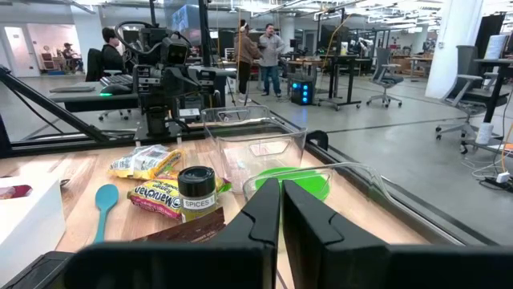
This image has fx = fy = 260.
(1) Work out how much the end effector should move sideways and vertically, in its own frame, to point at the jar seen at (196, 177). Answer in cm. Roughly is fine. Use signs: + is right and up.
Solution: -8, -9
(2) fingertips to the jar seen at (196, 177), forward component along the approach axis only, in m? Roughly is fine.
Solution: 0.18
